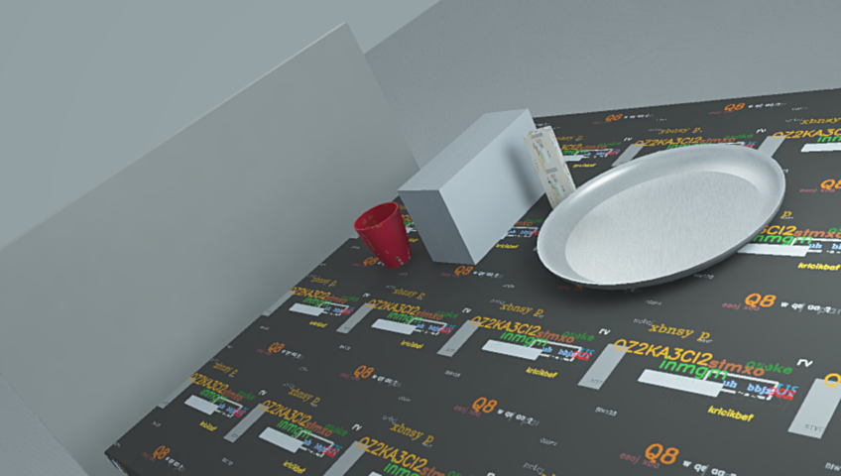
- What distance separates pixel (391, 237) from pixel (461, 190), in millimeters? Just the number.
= 134
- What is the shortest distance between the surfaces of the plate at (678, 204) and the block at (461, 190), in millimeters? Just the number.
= 78
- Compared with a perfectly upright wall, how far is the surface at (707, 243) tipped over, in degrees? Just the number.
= 90
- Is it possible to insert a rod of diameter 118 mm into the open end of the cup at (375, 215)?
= No
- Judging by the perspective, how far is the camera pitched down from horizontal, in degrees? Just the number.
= 24
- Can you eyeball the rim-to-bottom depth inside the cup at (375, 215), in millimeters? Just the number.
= 67
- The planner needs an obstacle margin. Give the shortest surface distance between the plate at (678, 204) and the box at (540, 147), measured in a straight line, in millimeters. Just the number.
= 5
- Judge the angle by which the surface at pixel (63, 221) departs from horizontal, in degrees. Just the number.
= 90
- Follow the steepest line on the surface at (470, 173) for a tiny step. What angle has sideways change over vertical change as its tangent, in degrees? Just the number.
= 0
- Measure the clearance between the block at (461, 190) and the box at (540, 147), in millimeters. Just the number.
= 42
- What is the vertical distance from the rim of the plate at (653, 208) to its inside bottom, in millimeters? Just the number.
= 21
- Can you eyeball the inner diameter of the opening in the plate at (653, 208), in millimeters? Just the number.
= 266
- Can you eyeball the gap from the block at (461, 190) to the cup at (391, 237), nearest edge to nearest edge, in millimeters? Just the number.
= 35
